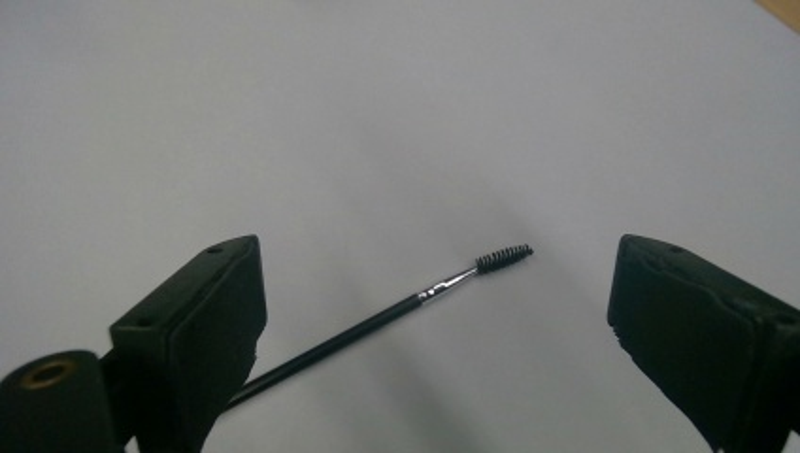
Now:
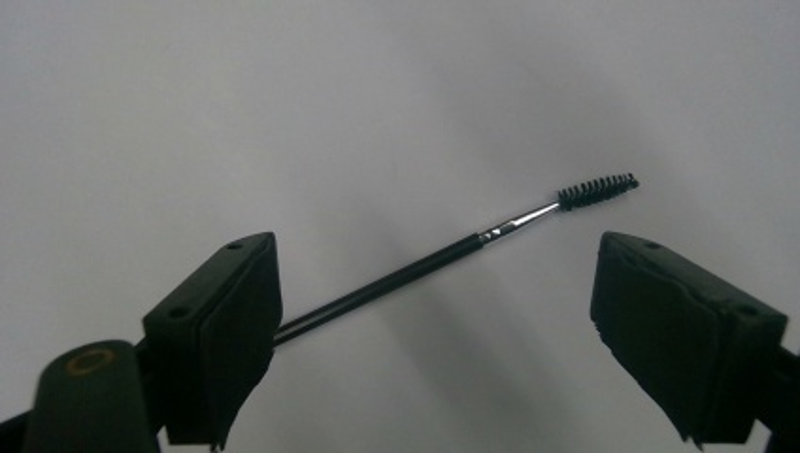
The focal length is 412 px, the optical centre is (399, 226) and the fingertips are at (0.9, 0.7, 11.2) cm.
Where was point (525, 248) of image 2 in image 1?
[452, 307]
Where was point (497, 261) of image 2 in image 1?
[431, 318]
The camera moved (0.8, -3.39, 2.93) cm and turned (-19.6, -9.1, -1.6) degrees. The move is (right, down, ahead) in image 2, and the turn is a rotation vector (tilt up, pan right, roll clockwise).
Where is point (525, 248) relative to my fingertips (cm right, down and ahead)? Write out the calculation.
Match in image 1: (452, 307)
Lens distortion: small
Corrected for the turn = (452, 307) rotated by (19.6, 9.1, 1.6) degrees = (520, 167)
Parallax in y = 167 - 248 = -81 px
Pixels from centre = 167 - 226 = -59 px
Depth = (focal length * move down - pixels from centre * move ahead) / parallax = (412 * (-3.39) - (-59) * 2.93) / (-81) = (-1396.68 - (-172.87)) / (-81) = -1223.81 / (-81) = 15.1 cm
Right of the camera = (x - centre x) * depth / focal length = (525 - 399) * 15.1 / 412 = 4.6 cm
Down from the camera = (y - centre y) * depth / focal length = (248 - 226) * 15.1 / 412 = 0.8 cm
Offset = (right, down, depth) - fingertips = (4.6, 0.8, 15.1) - (0.9, 0.7, 11.2) = (3.7, 0.1, 3.9) cm
Would the fingertips close on that exact spot? no
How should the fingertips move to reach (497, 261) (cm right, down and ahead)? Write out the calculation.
Match in image 1: (431, 318)
Lens distortion: small
Corrected for the turn = (431, 318) rotated by (19.6, 9.1, 1.6) degrees = (497, 177)
Parallax in y = 177 - 261 = -84 px
Pixels from centre = 177 - 226 = -49 px
Depth = (focal length * move down - pixels from centre * move ahead) / parallax = (412 * (-3.39) - (-49) * 2.93) / (-84) = (-1396.68 - (-143.57)) / (-84) = -1253.11 / (-84) = 14.9 cm
Right of the camera = (x - centre x) * depth / focal length = (497 - 399) * 14.9 / 412 = 3.5 cm
Down from the camera = (y - centre y) * depth / focal length = (261 - 226) * 14.9 / 412 = 1.3 cm
Offset = (right, down, depth) - fingertips = (3.5, 1.3, 14.9) - (0.9, 0.7, 11.2) = (2.6, 0.6, 3.7) cm
Would the fingertips close on that exact spot? no
